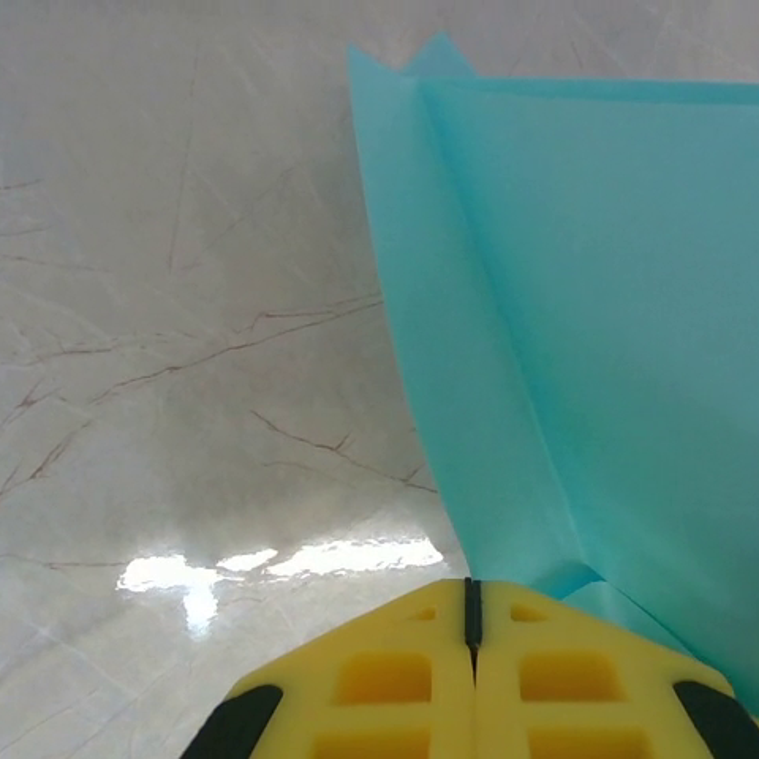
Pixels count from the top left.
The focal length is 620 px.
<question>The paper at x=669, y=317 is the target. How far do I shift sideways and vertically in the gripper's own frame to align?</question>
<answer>1.2 inches right, 1.5 inches up</answer>
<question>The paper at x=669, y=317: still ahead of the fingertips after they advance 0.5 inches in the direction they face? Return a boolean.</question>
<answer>true</answer>
